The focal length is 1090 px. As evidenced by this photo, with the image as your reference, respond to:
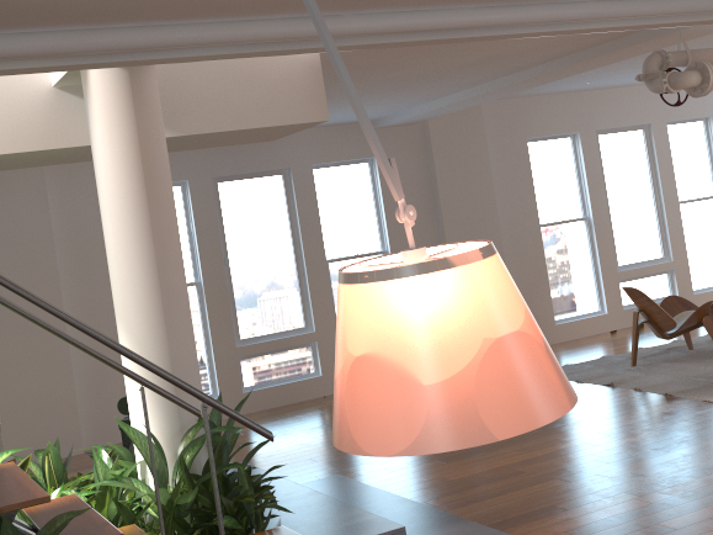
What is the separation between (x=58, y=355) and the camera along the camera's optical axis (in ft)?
32.5

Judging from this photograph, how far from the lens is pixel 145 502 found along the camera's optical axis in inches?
182

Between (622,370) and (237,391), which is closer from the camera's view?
(622,370)

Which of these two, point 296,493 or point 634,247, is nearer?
point 296,493

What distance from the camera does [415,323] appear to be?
4.71 feet

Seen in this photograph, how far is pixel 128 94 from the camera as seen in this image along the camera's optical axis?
4.72 meters

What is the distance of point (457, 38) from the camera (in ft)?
12.4

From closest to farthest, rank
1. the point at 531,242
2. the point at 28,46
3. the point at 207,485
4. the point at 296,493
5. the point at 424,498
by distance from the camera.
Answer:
the point at 28,46, the point at 207,485, the point at 296,493, the point at 424,498, the point at 531,242

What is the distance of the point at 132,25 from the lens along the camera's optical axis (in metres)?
3.13

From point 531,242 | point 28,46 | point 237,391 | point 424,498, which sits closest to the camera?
point 28,46

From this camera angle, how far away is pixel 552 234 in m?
12.5

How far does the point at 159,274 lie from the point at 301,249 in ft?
20.9

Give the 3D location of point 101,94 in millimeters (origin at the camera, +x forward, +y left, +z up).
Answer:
(4720, 1107, 752)

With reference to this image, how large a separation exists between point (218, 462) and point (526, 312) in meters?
3.35

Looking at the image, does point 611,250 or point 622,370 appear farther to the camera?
point 611,250

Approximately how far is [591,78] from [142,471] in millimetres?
7746

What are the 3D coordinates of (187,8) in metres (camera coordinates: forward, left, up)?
(3.00, 0.47, 0.72)

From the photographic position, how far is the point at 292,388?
11.0 metres

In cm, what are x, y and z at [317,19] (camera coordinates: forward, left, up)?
(143, 5, 33)

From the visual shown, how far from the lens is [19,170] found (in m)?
9.79

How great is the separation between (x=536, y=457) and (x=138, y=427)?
3.22 meters

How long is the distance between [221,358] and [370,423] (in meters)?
9.33

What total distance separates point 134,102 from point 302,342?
6487 millimetres
